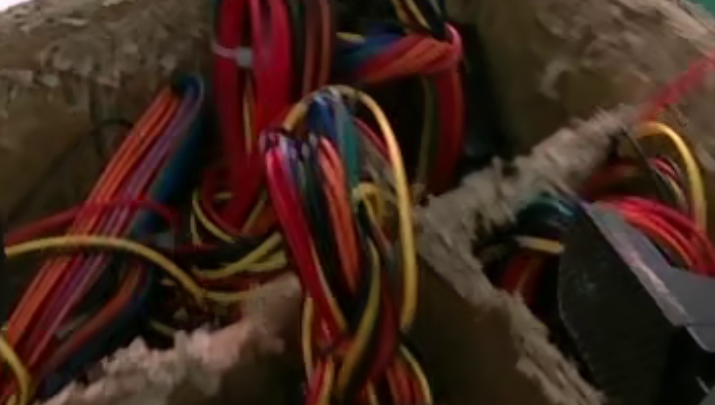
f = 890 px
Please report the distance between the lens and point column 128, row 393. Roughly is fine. 19 centimetres.
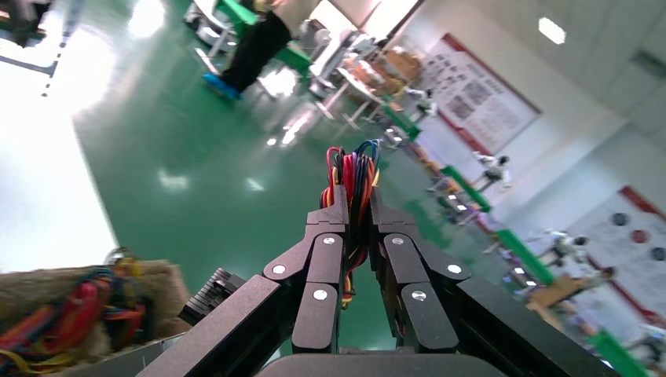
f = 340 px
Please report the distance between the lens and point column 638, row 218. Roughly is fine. 468 centimetres.
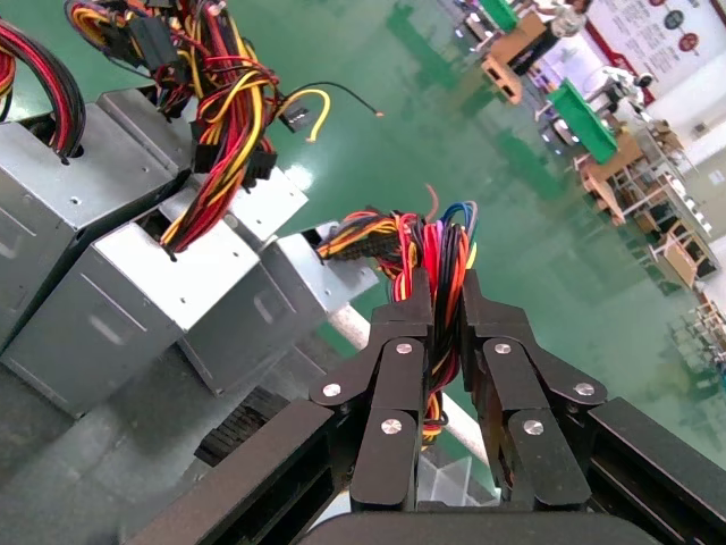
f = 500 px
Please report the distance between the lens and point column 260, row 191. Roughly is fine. 36 centimetres.
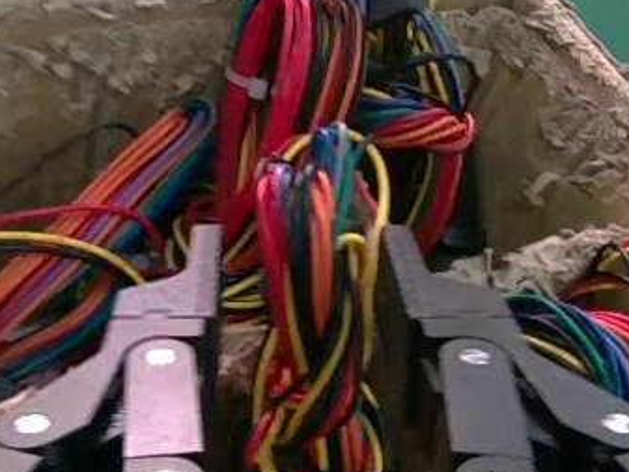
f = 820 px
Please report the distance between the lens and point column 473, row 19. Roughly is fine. 27 centimetres.
